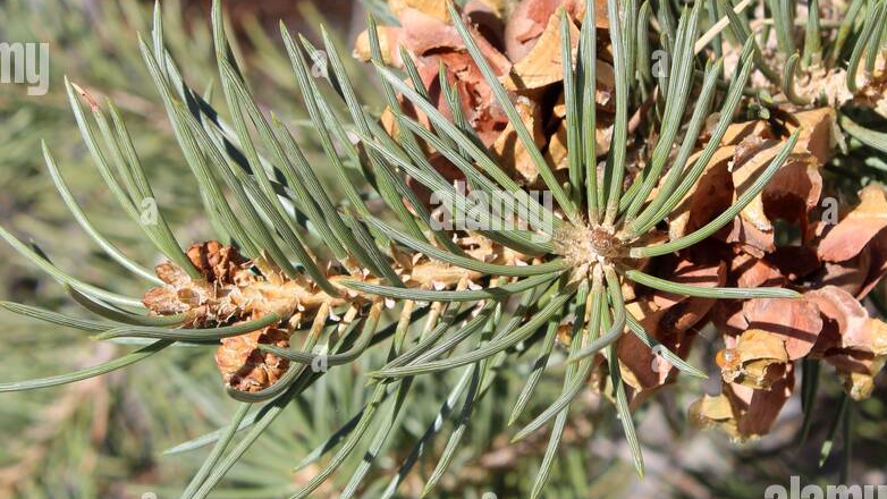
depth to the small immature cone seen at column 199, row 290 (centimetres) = 25.7
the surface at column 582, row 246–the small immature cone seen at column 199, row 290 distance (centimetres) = 6.2
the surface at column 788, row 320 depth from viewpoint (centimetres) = 25.8
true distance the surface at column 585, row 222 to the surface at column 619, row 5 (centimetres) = 3.6
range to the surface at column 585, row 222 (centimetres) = 25.4
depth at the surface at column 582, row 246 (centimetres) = 25.5
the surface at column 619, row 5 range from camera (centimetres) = 26.0
